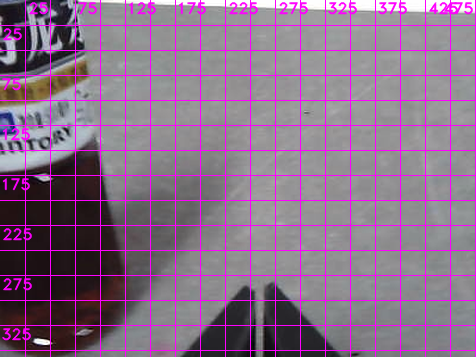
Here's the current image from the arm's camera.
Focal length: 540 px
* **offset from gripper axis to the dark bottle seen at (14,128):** 8.2 centimeters left; 2.0 centimeters up
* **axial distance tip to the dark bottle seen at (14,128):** 7.2 centimeters
